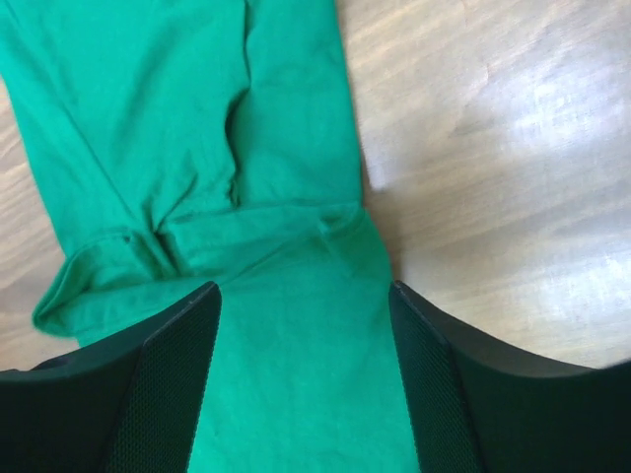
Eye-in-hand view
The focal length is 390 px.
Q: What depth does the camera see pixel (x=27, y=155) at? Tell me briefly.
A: Around 0.270m.
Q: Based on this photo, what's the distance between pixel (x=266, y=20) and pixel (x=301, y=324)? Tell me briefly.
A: Estimated: 0.162m.
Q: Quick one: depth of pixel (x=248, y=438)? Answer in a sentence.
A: The camera is 0.254m from pixel (x=248, y=438).
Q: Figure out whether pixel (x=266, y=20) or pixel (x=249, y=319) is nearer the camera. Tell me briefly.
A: Closer: pixel (x=266, y=20)
